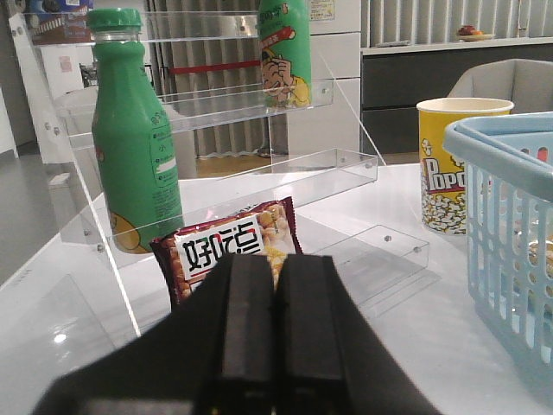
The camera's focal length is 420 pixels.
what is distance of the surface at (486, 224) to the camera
The surface at (486, 224) sits about 37.7 centimeters away.
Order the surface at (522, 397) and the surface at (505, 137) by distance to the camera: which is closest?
The surface at (522, 397) is nearer.
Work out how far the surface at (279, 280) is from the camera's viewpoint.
I'd estimate 10.4 centimeters.
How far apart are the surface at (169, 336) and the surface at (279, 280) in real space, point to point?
3.6 centimeters
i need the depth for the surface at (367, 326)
I'd say 8.3 centimeters.
